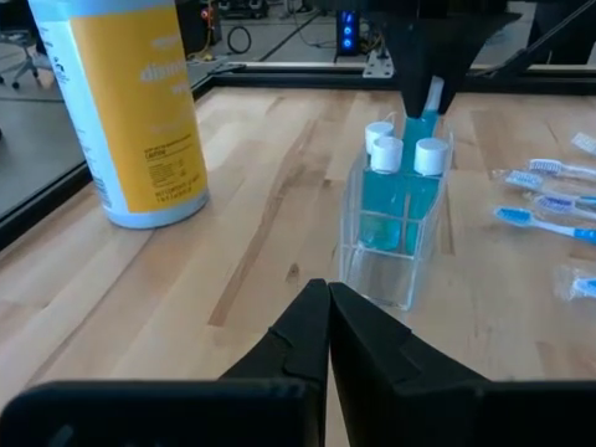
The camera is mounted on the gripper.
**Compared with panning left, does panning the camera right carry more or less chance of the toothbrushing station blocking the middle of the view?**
More

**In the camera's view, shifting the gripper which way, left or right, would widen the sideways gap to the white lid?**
Left

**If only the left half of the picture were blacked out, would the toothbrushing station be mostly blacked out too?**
No

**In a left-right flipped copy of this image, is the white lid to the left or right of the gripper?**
Left

